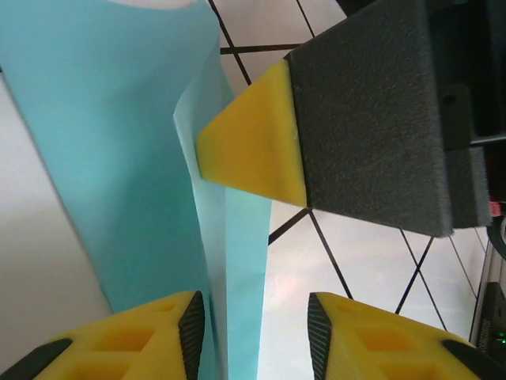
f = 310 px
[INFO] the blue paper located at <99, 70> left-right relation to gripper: left
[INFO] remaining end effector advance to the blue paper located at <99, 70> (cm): 5.9
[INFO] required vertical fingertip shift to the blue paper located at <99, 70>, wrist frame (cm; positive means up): 6.1
